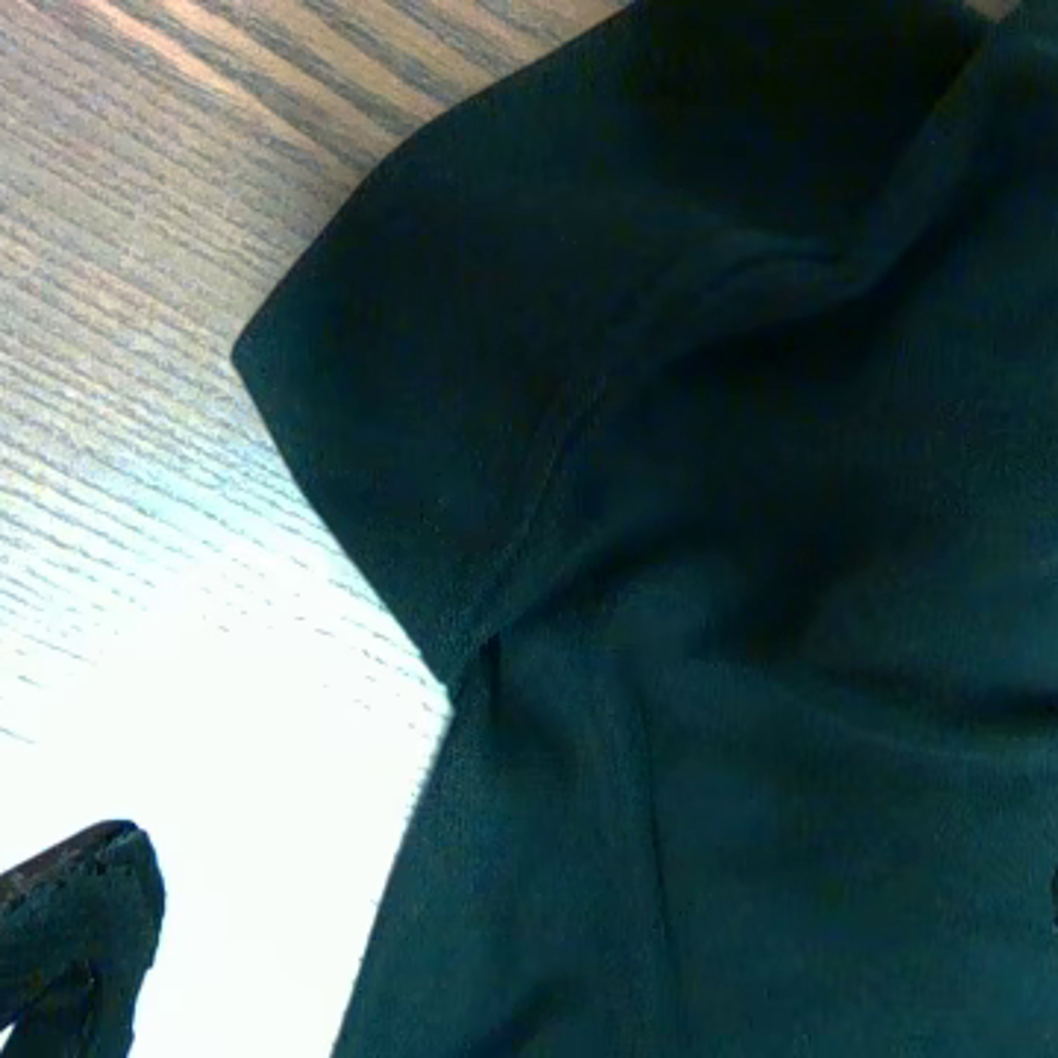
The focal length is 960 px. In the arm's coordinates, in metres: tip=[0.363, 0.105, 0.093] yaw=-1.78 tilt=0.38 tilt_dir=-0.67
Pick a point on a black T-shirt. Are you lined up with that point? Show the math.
Black T-shirt: pixel (894, 377)
Spot straight below the gripper: (520, 636)
Offset right in the picture: about 0.080 m
Offset up in the picture: about 0.054 m
Picture right, in the arm's axes = (cos(yaw), sin(yaw)) = (cos(-1.78), sin(-1.78)) = (-0.208, -0.978)
Picture up, in the arm's axes = (-sin(yaw), cos(yaw)) = (0.978, -0.208)
Move = offset right * picture right + offset up * picture up = 0.080 * (-0.208, -0.978) + 0.054 * (0.978, -0.208) = (0.036, -0.089) m
Goal = tip + move = (0.363, 0.105) + (0.036, -0.089) = (0.399, 0.016) m
Length of the move = sqrt(0.036^2 + (-0.089)^2) = 0.096 m
Lined up (within 0.02 m)? 0.096 >= 0.02, so no
